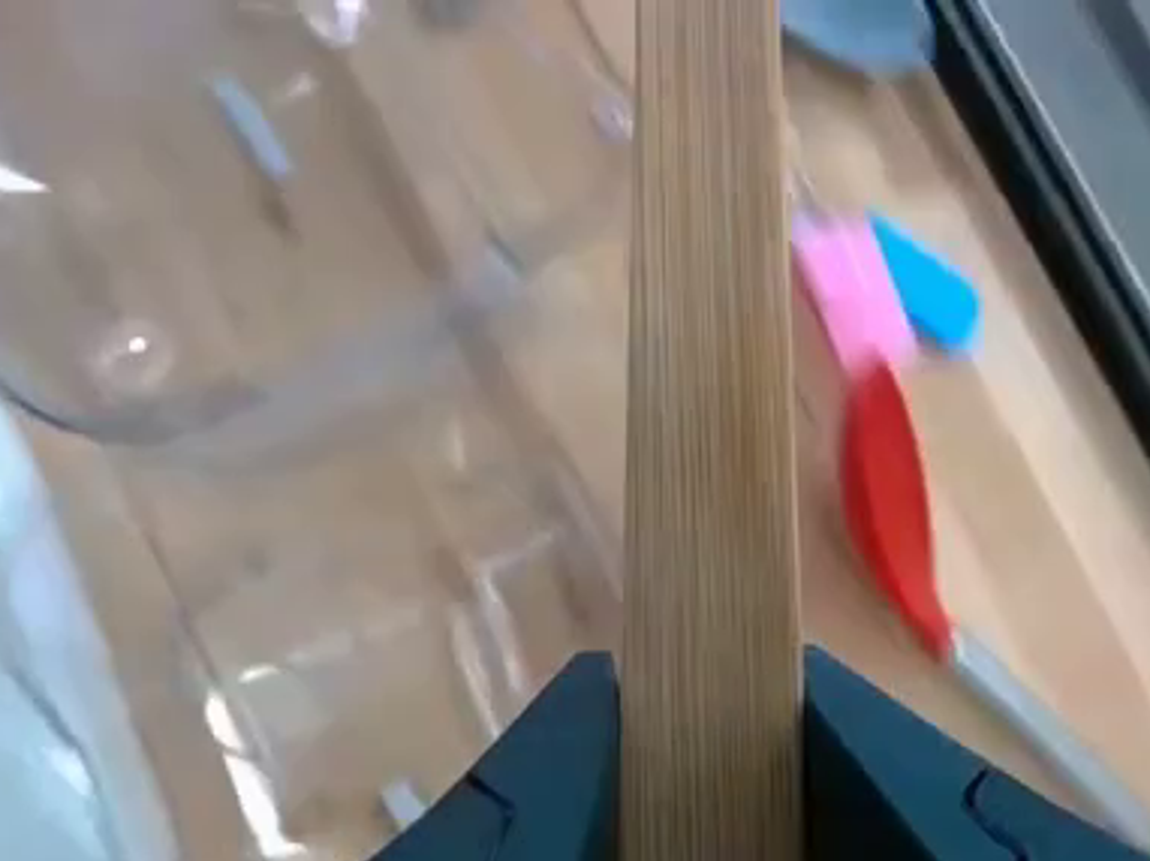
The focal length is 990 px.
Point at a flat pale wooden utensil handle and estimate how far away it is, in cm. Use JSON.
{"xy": [711, 332], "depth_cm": 9.9}
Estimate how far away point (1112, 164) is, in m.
1.511
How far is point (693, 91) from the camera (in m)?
0.107
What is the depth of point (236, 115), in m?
0.351
